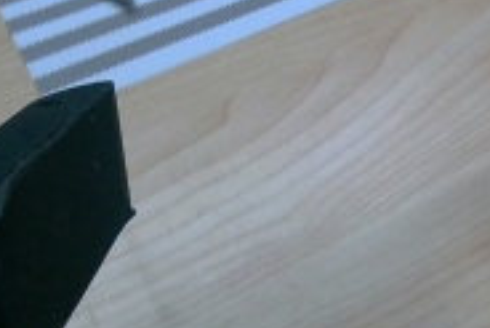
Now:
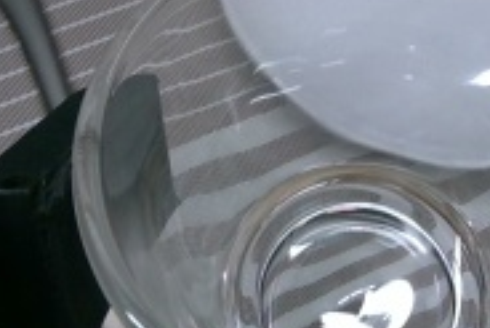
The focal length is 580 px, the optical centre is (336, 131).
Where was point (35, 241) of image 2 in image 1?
on the gripper
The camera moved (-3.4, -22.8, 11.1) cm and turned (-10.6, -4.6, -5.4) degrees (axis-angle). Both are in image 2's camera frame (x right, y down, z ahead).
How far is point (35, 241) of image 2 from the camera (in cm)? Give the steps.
Same point in image 1: it moves with the camera, so can't triangulate
Depth by eye ≈ 7.0 cm
